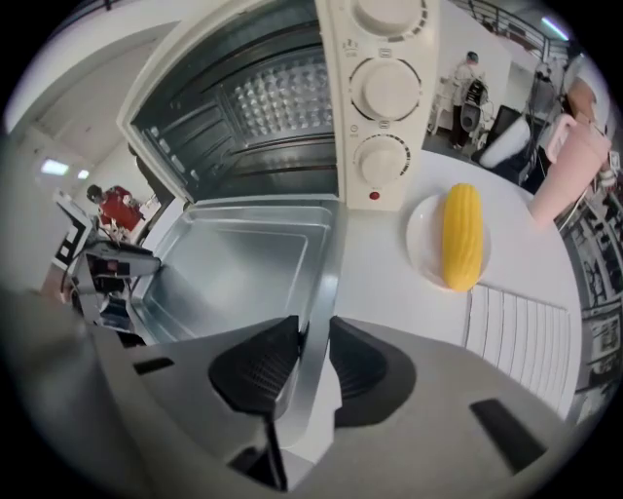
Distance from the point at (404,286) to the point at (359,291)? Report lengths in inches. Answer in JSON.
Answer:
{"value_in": 2.0}
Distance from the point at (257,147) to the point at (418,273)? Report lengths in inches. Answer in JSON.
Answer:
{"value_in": 18.9}
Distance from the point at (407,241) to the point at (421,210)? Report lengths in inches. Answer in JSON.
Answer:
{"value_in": 2.5}
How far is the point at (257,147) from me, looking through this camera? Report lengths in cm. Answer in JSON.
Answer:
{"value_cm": 36.8}
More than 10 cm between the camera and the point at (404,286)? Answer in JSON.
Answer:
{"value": true}
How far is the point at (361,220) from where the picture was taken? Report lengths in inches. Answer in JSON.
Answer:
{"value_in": 7.7}
